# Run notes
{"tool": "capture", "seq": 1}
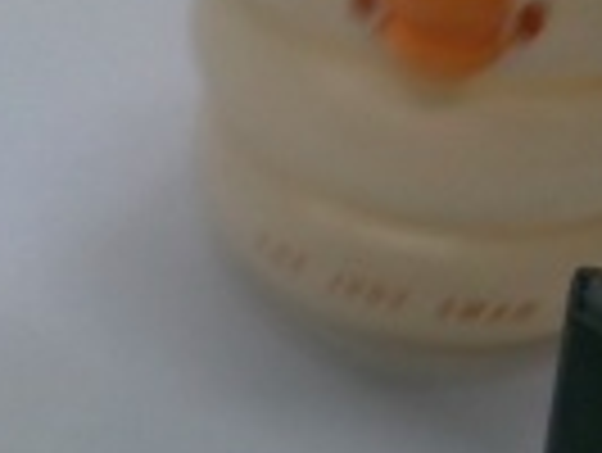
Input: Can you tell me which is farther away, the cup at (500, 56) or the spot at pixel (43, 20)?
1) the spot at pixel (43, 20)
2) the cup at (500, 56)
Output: 1
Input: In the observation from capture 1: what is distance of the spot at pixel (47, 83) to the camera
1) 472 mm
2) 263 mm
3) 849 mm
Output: 2
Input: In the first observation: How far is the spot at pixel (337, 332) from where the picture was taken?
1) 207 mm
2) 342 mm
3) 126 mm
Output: 1
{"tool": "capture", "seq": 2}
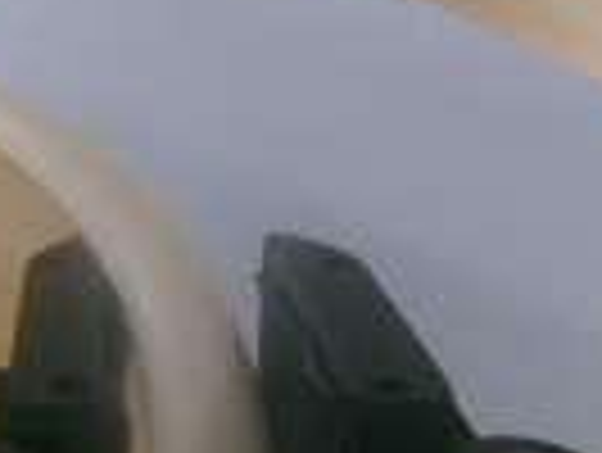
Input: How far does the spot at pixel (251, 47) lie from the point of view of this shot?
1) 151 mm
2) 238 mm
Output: 2
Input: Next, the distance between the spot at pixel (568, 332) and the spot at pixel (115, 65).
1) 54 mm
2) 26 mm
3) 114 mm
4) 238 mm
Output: 3
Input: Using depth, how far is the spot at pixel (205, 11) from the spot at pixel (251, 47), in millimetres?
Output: 15 mm
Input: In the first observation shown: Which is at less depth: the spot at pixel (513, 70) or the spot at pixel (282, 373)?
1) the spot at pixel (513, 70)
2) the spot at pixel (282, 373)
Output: 1
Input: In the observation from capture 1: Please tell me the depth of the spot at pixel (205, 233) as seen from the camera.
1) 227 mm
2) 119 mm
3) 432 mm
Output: 1
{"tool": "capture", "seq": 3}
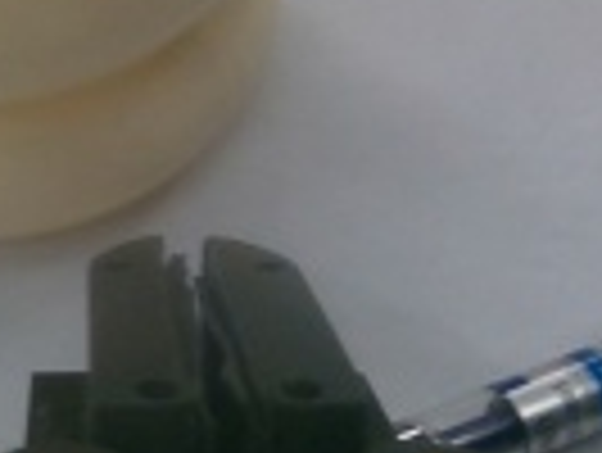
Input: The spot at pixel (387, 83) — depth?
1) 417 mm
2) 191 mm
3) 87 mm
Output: 2
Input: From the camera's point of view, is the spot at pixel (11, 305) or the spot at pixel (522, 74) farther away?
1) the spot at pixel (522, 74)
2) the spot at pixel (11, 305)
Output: 1
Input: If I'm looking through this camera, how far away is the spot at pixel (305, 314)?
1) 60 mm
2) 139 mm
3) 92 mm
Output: 3
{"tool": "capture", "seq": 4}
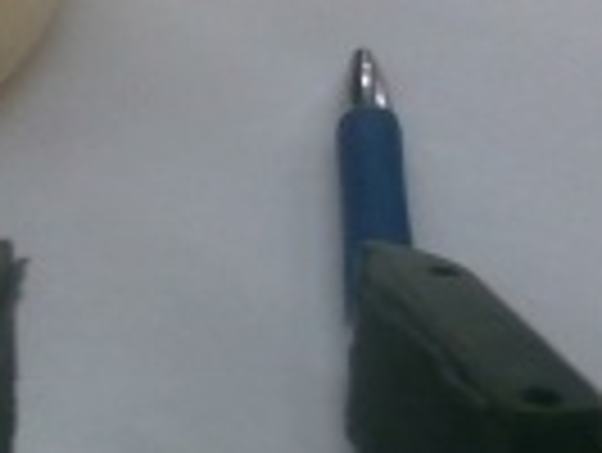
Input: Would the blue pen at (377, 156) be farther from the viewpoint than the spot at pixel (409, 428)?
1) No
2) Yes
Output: 2
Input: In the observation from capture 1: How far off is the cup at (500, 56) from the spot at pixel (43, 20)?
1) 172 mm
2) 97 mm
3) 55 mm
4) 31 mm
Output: 1
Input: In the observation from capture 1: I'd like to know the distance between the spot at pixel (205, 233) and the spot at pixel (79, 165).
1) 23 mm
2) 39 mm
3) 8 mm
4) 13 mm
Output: 2
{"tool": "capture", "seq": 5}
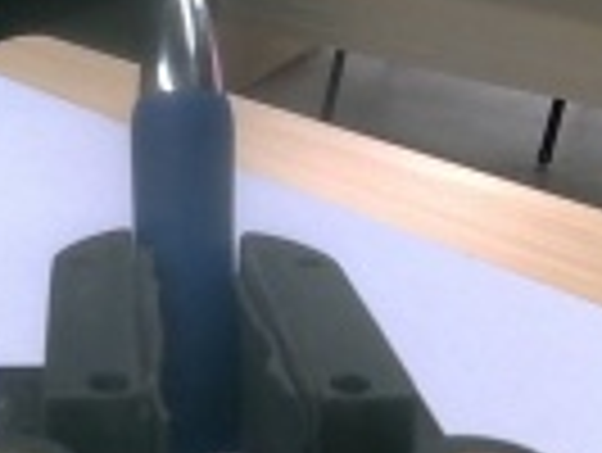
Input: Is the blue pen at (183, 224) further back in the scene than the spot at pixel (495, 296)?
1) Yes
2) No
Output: 2
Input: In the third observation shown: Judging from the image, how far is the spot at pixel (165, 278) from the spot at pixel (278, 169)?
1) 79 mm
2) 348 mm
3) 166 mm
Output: 1
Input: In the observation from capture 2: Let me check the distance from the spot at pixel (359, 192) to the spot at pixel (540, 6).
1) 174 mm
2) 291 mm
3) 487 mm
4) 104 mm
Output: 4
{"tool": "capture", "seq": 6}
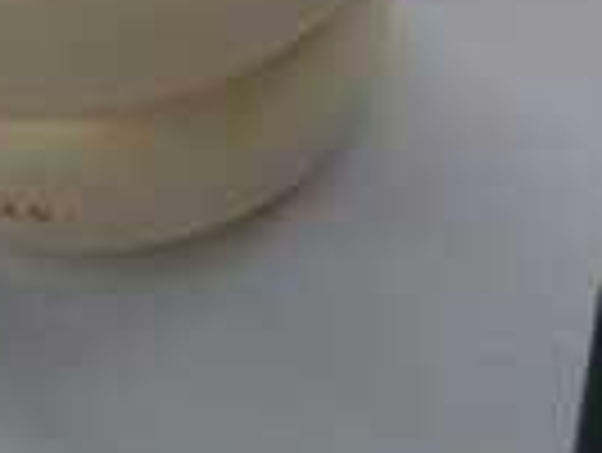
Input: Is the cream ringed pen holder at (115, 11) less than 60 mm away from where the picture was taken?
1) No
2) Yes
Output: 1
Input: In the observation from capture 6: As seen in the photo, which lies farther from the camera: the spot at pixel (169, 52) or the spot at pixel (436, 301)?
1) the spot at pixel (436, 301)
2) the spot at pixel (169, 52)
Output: 1
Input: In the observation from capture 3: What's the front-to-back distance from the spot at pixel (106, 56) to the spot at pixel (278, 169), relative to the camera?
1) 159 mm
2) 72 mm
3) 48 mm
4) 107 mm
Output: 3
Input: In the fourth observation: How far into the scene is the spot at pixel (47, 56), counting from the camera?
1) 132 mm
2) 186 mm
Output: 2
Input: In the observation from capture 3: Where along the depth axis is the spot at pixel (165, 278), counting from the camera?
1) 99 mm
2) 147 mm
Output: 1
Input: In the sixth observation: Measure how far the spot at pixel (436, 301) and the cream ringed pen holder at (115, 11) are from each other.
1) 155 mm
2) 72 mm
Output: 2
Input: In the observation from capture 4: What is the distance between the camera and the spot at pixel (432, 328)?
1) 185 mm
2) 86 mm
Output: 2
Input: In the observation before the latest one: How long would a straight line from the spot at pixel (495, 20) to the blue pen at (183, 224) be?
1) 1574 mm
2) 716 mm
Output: 1
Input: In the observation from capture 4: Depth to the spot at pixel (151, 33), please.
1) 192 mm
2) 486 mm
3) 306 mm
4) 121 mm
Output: 1
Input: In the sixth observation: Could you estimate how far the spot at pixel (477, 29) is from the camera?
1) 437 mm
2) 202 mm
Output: 2
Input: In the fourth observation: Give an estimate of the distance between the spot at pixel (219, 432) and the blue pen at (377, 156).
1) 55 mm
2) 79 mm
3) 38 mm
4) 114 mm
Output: 1
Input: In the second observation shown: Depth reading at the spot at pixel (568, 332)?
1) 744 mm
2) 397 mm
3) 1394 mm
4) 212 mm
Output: 4
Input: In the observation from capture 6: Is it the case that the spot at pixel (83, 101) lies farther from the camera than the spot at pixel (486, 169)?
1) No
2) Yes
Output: 1
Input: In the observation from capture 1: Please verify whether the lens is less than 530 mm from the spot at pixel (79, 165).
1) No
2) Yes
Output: 2
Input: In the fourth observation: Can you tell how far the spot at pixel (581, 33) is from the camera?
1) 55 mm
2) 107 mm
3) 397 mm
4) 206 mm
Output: 4
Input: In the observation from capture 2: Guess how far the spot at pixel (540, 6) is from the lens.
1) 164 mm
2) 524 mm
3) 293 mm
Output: 3
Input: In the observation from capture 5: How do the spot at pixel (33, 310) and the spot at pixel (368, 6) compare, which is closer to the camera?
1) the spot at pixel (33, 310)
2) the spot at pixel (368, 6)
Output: 1
